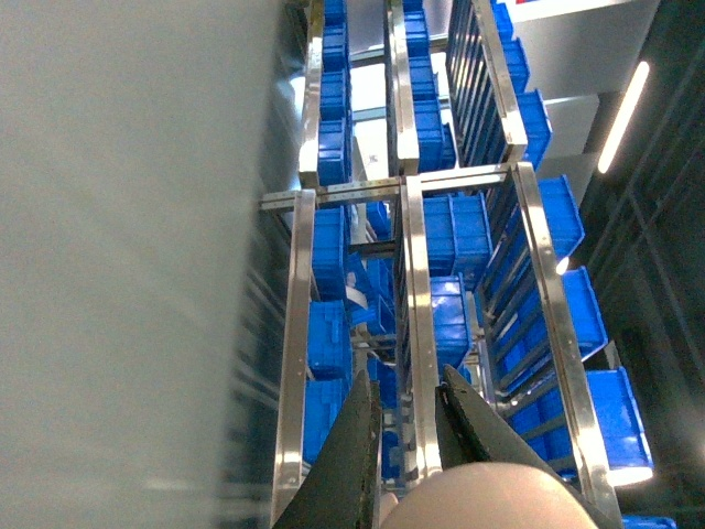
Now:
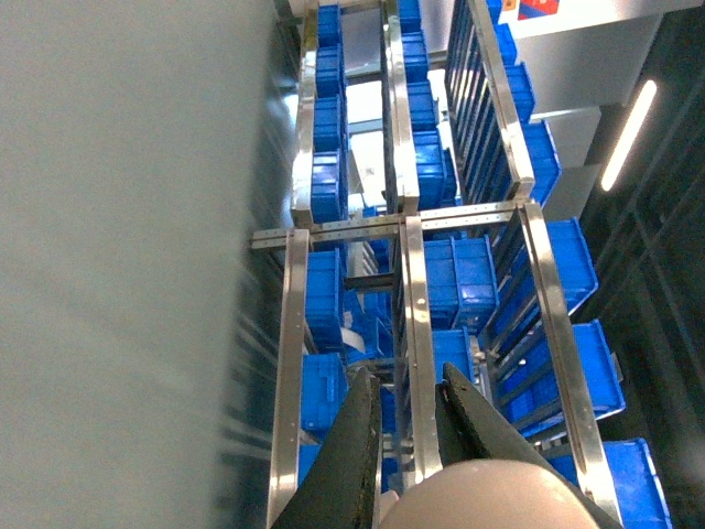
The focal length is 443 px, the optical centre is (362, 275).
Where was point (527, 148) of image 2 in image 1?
[520, 114]
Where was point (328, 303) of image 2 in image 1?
[333, 254]
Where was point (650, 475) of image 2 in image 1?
[628, 394]
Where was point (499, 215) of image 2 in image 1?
[494, 176]
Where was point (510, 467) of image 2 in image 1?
on the gripper
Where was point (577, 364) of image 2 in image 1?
[564, 303]
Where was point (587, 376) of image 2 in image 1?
[574, 315]
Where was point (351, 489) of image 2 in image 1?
on the gripper
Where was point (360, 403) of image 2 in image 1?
on the gripper
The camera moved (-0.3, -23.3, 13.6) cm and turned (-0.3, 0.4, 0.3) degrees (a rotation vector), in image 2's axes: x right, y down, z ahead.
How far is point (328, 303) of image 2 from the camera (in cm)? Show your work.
In image 1: (333, 254)
Lens distortion: small
Corrected for the turn = (333, 254) rotated by (0.3, -0.4, -0.3) degrees = (330, 252)
Parallax in y = 252 - 303 = -51 px
Pixels from centre = 252 - 275 = -23 px
Depth = (focal length * move down - pixels from centre * move ahead) / parallax = (443 * (-23.3) - (-23) * 13.6) / (-51) = (-10321.9 - (-312.8)) / (-51) = -10009.1 / (-51) = 196.3 cm
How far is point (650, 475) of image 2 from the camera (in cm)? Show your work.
In image 1: (628, 394)
Lens distortion: small
Corrected for the turn = (628, 394) rotated by (0.3, -0.4, -0.3) degrees = (624, 390)
Parallax in y = 390 - 475 = -85 px
Pixels from centre = 390 - 275 = 115 px
Depth = (focal length * move down - pixels from centre * move ahead) / parallax = (443 * (-23.3) - 115 * 13.6) / (-85) = (-10321.9 - 1564) / (-85) = -11885.9 / (-85) = 139.8 cm
